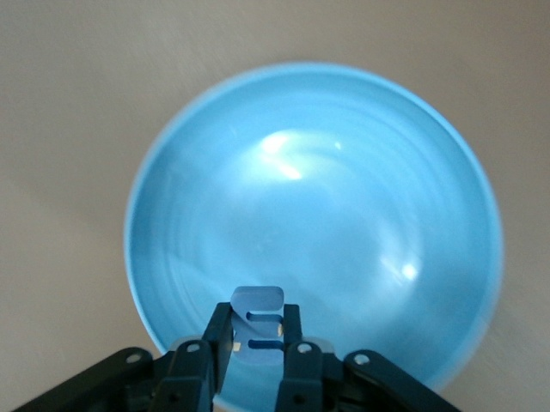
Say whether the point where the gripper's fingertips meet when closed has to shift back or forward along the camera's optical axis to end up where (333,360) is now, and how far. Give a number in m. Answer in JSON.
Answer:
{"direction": "back", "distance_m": 0.044}

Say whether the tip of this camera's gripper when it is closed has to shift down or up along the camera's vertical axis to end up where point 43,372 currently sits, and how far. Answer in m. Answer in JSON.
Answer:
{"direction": "down", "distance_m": 0.050}

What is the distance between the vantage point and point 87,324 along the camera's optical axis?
220 millimetres

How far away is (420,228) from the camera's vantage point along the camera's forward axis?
184 millimetres

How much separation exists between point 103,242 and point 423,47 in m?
0.23

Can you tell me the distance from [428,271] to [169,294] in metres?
0.15

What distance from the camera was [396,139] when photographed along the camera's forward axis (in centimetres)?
17.6

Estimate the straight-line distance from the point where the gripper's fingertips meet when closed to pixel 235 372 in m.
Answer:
0.05

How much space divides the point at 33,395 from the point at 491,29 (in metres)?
0.37

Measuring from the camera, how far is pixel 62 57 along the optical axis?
202 millimetres

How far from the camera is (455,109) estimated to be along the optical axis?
0.611 feet

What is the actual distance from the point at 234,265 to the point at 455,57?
0.567 ft

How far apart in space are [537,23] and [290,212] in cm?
16.7

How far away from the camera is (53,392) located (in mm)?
94

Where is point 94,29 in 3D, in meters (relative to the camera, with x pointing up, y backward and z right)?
(0.108, -0.198, -0.110)

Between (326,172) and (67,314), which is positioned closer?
(326,172)

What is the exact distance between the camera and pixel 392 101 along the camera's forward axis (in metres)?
0.17

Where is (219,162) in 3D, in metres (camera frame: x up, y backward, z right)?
(0.027, -0.189, -0.033)

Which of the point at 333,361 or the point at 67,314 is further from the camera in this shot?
the point at 67,314

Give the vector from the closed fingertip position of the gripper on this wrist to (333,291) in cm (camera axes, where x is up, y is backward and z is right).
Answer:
(1.4, -3.2, 4.3)

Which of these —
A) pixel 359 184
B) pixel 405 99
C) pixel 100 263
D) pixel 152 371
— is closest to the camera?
pixel 152 371

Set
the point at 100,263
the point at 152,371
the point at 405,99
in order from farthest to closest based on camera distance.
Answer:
the point at 100,263 → the point at 405,99 → the point at 152,371

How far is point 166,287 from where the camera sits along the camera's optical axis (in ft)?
0.65

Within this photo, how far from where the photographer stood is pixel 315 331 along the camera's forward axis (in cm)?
20.0

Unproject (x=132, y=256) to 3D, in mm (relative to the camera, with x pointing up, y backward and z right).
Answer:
(-26, -186, -81)

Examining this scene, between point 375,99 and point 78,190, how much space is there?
18.7 cm

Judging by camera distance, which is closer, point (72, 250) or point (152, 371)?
point (152, 371)
